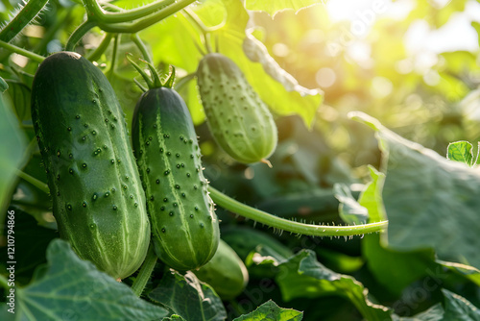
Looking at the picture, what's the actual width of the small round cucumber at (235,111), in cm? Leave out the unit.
3.8

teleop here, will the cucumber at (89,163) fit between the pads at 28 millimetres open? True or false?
False.

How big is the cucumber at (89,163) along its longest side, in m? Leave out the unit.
0.122

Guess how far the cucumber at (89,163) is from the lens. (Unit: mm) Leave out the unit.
378

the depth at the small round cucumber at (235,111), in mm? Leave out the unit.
483

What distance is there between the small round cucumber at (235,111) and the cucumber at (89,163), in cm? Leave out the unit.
13.3

